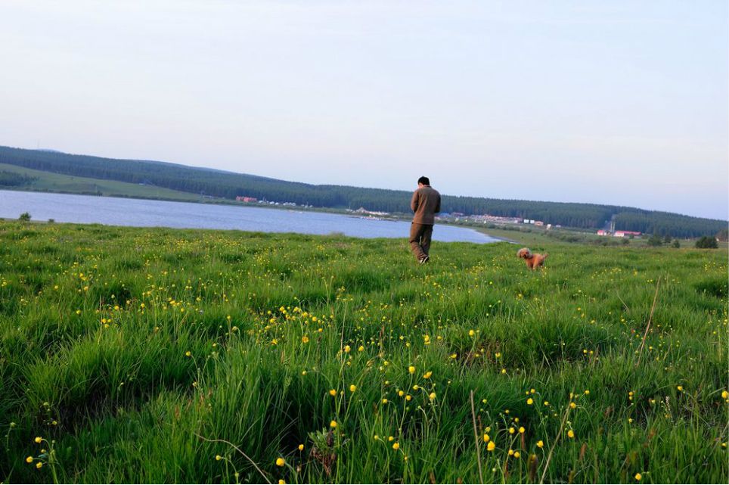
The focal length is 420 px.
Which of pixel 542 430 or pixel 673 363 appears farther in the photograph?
pixel 673 363

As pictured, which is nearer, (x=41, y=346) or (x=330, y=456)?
(x=330, y=456)

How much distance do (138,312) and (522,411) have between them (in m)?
3.91

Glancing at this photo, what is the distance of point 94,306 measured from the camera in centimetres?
554

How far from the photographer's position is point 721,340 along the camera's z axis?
180 inches

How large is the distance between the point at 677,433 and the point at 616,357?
59.2 inches

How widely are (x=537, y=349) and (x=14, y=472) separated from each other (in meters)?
4.21

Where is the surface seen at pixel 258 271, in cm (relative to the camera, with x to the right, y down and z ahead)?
(-223, 60, 872)

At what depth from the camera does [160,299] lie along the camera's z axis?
572 centimetres

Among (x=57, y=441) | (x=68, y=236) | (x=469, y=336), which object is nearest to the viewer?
(x=57, y=441)

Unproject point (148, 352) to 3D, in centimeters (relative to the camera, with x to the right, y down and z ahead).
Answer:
(-177, 90, 340)

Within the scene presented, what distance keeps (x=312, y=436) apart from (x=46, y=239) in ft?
46.6

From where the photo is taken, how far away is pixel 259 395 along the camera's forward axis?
98.5 inches

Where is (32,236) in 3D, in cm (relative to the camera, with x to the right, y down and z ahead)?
(-1111, -20, 1390)

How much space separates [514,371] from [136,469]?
303 centimetres

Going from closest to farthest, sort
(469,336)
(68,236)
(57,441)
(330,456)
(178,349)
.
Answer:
(330,456) → (57,441) → (178,349) → (469,336) → (68,236)

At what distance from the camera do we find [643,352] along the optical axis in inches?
165

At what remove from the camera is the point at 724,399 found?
3.32m

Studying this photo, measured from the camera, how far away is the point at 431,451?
229 cm

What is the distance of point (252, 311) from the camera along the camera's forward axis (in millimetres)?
5594

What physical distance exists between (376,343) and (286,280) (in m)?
3.79

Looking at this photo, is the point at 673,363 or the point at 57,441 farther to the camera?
the point at 673,363

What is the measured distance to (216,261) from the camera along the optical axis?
32.8 feet
